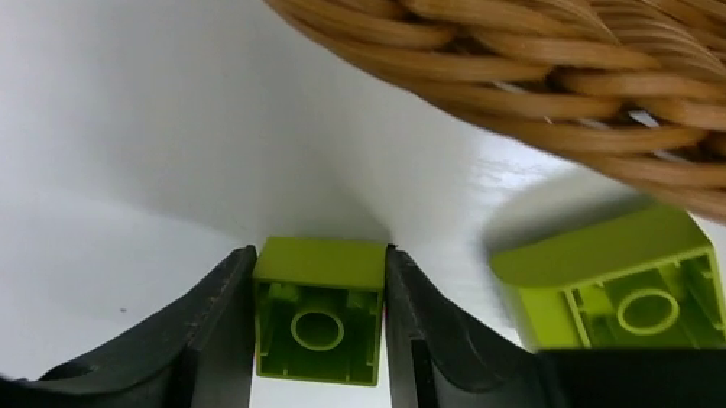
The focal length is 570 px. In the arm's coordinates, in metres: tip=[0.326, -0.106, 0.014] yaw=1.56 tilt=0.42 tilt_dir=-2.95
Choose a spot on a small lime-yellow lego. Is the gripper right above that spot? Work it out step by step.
Small lime-yellow lego: at (320, 310)
Where the gripper would land: (321, 261)
Gap right in the picture ~ 0.001 m
Gap up in the picture ~ -0.003 m
Picture right, in the arm's axes = (cos(yaw), sin(yaw)) = (cos(1.56), sin(1.56)) = (0.011, 1.000)
Picture up, in the arm's axes = (-sin(yaw), cos(yaw)) = (-1.000, 0.011)
Move = gap right * picture right + gap up * picture up = 0.001 * (0.011, 1.000) + (-0.003) * (-1.000, 0.011) = (0.003, 0.001) m
New position = tip + move = (0.326, -0.106) + (0.003, 0.001) = (0.329, -0.105) m
Length of the move = sqrt(0.003**2 + 0.001**2) = 0.003 m
Lined up (within 0.02 m)? 0.003 < 0.02, so yes
